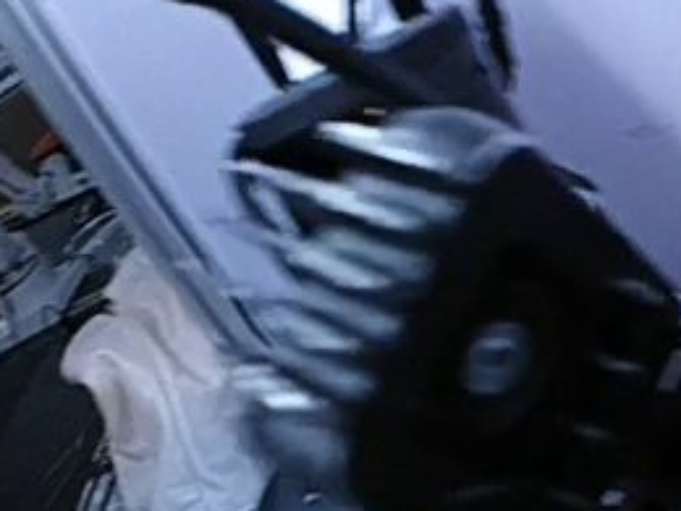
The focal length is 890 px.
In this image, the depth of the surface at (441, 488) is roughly eight centimetres.
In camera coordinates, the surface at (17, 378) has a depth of three hundred thirty-five centimetres.
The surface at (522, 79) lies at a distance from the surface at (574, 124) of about five centimetres.
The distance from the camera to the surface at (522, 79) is fifty-eight centimetres.
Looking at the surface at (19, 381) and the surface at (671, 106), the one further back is the surface at (19, 381).
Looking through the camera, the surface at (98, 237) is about one hundred twenty-one centimetres away.
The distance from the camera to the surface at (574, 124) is fifty-nine centimetres.
